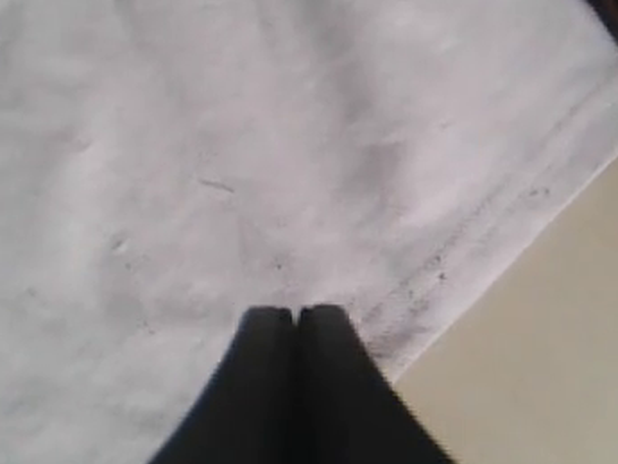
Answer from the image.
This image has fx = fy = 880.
Find the distance between the stitched hem near x=507, y=217 and the camera. Round it. Answer in a sentence. -> By my estimate, the stitched hem near x=507, y=217 is 0.29 m from the camera.
What's the range from the camera to the spot at pixel x=210, y=289? Round it. Answer in a sentence. -> The range from the camera to the spot at pixel x=210, y=289 is 0.28 m.
At what distance from the camera does the spot at pixel x=486, y=411 appear? Round it. Answer in a sentence. -> In camera coordinates, the spot at pixel x=486, y=411 has a depth of 0.29 m.
